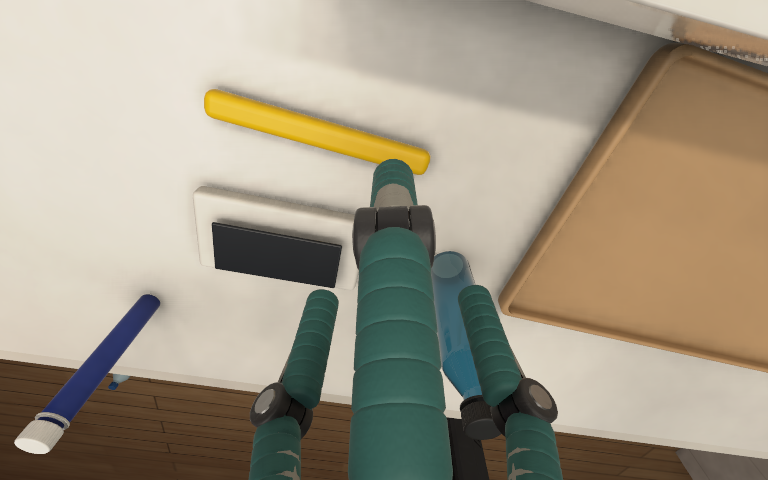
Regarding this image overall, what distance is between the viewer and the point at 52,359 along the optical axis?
377 millimetres

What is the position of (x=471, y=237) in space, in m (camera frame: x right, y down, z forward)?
(0.072, -0.002, 0.282)

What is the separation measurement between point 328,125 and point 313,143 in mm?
15

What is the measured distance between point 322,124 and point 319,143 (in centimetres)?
1.2

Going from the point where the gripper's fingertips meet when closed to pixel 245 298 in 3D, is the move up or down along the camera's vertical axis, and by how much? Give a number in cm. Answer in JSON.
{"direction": "down", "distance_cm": 4.0}

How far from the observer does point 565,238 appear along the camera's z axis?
27.4 cm

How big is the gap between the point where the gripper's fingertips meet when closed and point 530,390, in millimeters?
57

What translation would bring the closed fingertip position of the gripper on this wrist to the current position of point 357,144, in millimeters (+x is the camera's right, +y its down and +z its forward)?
(-22, -77, 93)

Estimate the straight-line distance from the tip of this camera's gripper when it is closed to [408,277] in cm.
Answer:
7.5

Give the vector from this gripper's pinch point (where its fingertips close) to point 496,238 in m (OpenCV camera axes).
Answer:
(0.087, -0.016, 0.150)

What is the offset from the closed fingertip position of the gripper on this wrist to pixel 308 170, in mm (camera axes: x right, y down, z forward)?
(-60, -66, 119)

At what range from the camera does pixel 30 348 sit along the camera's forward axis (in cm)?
36.7

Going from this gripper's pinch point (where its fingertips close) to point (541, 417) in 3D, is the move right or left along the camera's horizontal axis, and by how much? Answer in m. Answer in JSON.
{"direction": "right", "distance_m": 0.041}

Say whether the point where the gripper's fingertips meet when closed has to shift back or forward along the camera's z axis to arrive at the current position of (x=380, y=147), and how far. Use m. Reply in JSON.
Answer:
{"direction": "forward", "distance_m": 0.095}

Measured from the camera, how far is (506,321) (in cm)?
33.6

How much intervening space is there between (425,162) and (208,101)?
141mm

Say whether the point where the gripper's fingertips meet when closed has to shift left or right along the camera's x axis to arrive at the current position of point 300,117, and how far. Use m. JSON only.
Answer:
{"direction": "left", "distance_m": 0.058}

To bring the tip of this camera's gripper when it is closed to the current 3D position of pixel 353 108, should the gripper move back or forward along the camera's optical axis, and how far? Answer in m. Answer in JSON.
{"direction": "forward", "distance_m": 0.094}

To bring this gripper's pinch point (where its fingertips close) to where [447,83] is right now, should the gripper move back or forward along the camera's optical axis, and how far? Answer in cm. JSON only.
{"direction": "forward", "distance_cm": 8.5}

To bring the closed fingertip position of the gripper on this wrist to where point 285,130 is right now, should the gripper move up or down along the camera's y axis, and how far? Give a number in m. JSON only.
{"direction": "up", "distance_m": 0.085}
